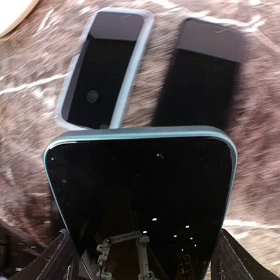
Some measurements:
What is the true 3D distance from the black phone-sized slab located at (205,76) to the spot at pixel (238,27), in centimetres? 7.9
Kindly provide the distance between the spot at pixel (50,121) and the empty light-blue case located at (105,70). [centimetres] 9.5
Work out how far the phone located at (140,192) is from the camera's viewpoint. [centimetres] 7.7
How far is the spot at pixel (220,118) from the phone located at (140,192), in centimetres? 13.7
Between the spot at pixel (145,226) and the spot at pixel (67,112), how far is it, in centimetres? 16.8
